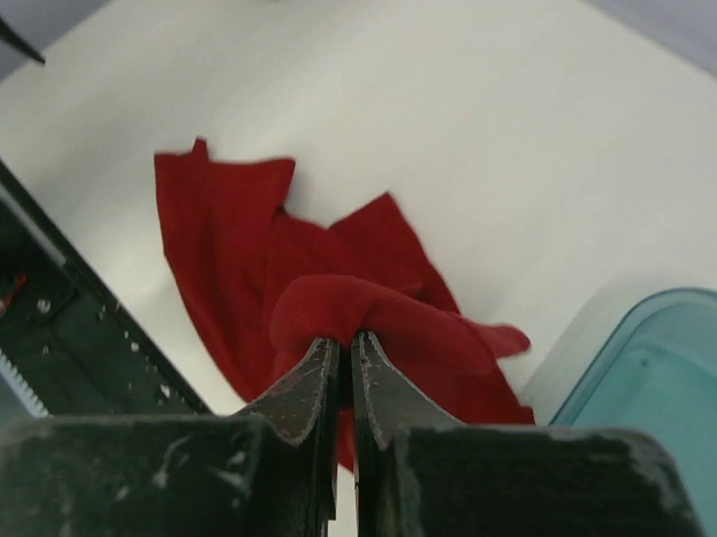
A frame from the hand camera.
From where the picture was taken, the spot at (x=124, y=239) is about 54.5 cm away.
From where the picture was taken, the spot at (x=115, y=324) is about 51.1 cm away.
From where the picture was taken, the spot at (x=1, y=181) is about 58.6 cm away.
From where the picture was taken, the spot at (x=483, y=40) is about 59.7 cm away.
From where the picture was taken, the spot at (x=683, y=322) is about 41.2 cm away.
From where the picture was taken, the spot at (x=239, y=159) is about 56.8 cm away.
